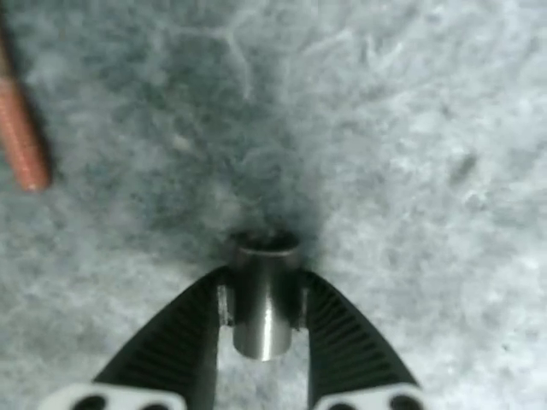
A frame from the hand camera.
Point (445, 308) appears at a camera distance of 5 inches.
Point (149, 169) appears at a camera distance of 4 inches.
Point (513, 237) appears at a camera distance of 4 inches.
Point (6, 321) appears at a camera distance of 5 inches.
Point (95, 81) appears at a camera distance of 4 inches.
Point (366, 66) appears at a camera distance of 4 inches.
